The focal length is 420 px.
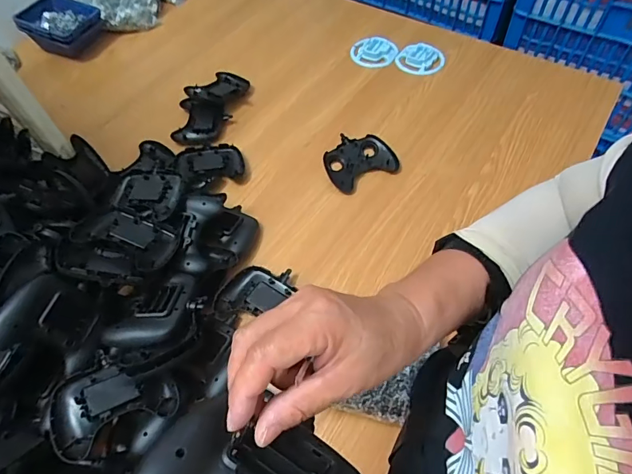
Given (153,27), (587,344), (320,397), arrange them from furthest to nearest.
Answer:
(153,27) → (320,397) → (587,344)

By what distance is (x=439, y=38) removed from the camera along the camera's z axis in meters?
0.969

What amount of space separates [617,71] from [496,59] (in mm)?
411

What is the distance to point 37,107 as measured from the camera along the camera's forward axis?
62.1 cm

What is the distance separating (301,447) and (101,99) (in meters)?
0.866

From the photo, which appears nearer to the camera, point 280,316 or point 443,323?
point 280,316

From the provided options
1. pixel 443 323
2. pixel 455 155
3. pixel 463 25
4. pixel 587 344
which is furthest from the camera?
pixel 463 25

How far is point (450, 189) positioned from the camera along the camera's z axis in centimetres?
72.1

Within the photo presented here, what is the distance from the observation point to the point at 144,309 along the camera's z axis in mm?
527

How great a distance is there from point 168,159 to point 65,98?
31.1 cm

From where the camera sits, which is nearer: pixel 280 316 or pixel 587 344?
pixel 587 344

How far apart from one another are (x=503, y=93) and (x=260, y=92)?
50.7 centimetres

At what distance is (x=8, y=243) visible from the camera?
0.479 meters

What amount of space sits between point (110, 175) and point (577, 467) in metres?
0.772

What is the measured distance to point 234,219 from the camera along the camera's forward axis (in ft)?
2.189

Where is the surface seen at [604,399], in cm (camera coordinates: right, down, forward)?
(11.6, 6.6, 16.7)

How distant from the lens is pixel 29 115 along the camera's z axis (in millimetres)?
619

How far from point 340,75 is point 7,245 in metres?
0.686

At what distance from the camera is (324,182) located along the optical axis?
2.389 feet

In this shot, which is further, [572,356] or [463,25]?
[463,25]

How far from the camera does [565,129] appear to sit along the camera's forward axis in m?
0.816

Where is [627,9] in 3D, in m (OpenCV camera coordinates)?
(0.722, -0.528, 0.964)

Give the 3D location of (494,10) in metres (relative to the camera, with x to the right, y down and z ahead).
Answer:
(0.504, -0.640, 1.176)
